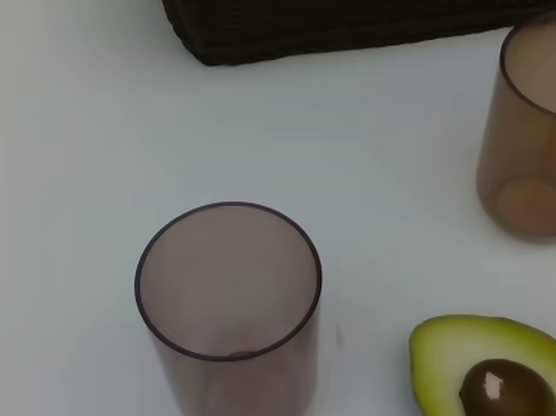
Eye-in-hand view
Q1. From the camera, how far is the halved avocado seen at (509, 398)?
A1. It's about 35.4 cm away.

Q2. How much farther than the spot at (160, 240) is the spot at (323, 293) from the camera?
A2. About 10.1 cm further away.

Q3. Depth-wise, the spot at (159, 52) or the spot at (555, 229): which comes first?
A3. the spot at (555, 229)

